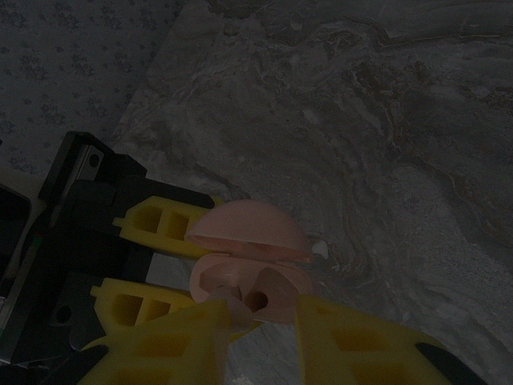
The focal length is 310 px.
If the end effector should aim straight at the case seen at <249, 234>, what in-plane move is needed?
Move 0 centimetres to the left and 1 centimetre up.
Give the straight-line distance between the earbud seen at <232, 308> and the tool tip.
I estimate 1 centimetre.
